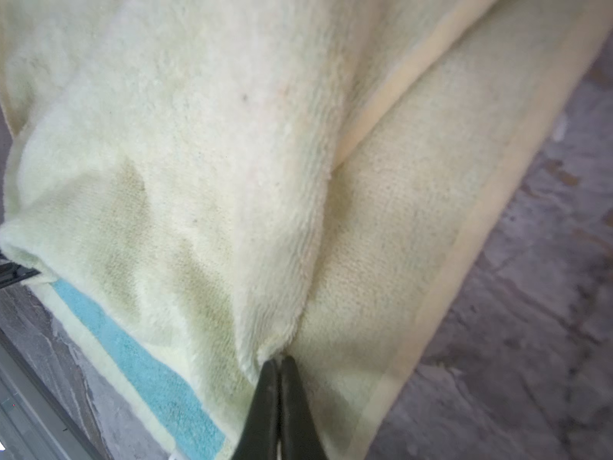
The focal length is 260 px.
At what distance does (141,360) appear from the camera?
126mm

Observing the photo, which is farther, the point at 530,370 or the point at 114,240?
the point at 114,240

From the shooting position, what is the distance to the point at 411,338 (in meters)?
0.084

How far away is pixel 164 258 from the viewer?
9.7 cm

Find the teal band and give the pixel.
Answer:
(133, 358)

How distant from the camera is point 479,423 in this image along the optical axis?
81 millimetres

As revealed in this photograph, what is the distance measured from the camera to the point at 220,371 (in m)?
0.098

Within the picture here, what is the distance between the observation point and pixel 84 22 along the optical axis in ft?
0.352

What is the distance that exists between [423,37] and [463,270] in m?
0.058

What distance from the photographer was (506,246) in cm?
7.4

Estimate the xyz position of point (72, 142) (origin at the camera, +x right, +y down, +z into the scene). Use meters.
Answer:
(-0.106, -0.037, 0.104)

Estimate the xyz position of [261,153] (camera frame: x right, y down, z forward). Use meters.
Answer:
(-0.014, -0.021, 0.074)

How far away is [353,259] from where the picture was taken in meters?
0.085

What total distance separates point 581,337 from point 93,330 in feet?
0.685

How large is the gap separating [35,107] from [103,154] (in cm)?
8.5

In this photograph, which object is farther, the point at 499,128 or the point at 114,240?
the point at 114,240

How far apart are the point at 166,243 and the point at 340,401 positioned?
0.278 ft
